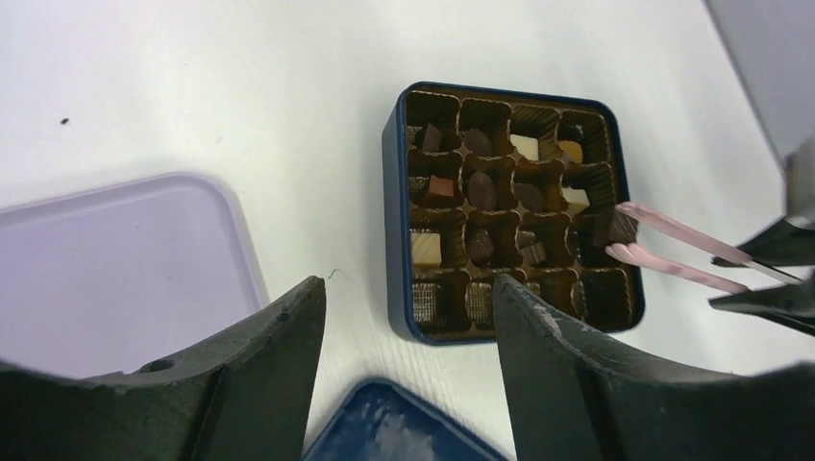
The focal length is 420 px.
Input: After a top-bottom mirror of this image, would the part of the lilac tray located at column 128, row 264 sit in the right or left half?
Output: left
Input: If a cloth is pulled across the picture starting from the right edge, which gets covered first: the lid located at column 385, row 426 or the brown compartment insert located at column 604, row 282?
Output: the brown compartment insert
Input: Would nudging the brown compartment insert a little to the left in the camera's view make the gap between the brown compartment insert and the gripper smaller or larger?
Output: smaller
